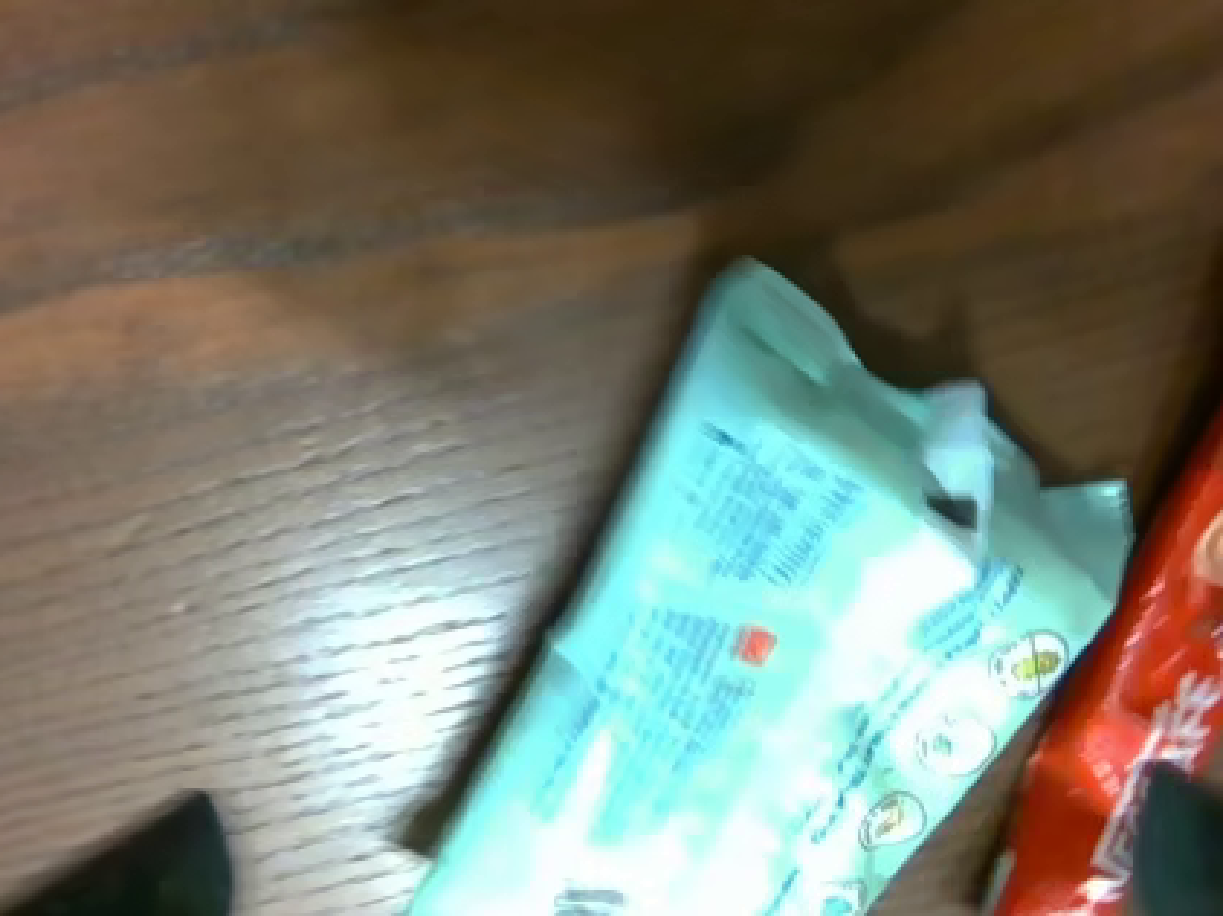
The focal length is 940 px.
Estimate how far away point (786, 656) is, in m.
0.145
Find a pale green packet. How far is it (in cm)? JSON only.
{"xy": [815, 639], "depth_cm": 14.4}
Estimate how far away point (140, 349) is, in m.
0.143
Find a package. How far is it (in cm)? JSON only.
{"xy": [1149, 697], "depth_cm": 16.4}
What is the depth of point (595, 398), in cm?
15.2
